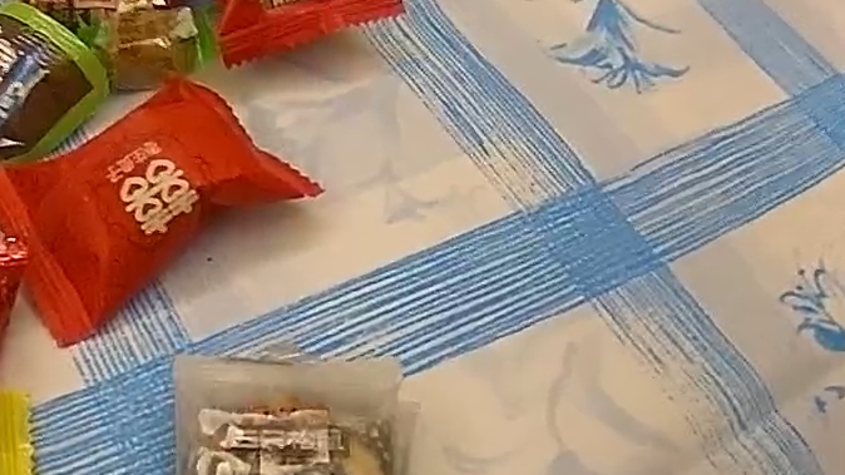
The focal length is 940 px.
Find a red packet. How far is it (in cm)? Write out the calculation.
Pixel: (100, 216)
Opposite edges: (29, 258), (242, 127)
Size in the image = √((242 − 29)² + (258 − 127)²) = 250 px
True size ≈ 5.5 cm
Distance from the camera = focal length × true size ÷ size in the image = 940 × 5.5 ÷ 250 = 20.7 cm
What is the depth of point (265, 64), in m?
0.247
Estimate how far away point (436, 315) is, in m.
0.203
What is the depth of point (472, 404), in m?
0.191
